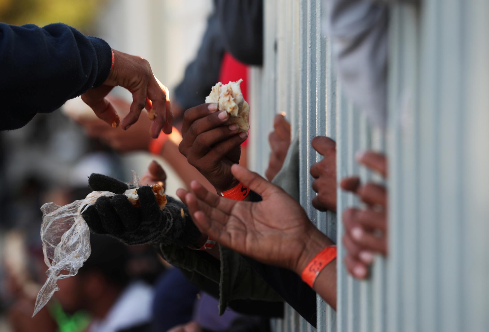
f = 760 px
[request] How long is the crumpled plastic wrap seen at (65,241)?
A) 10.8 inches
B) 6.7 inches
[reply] A
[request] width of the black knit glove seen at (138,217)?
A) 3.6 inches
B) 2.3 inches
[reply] A
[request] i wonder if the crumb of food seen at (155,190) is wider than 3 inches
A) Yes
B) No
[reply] B
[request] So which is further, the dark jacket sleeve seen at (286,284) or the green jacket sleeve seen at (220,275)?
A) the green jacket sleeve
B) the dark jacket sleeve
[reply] A
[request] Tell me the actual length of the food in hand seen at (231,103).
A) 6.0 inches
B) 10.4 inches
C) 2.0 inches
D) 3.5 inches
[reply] D
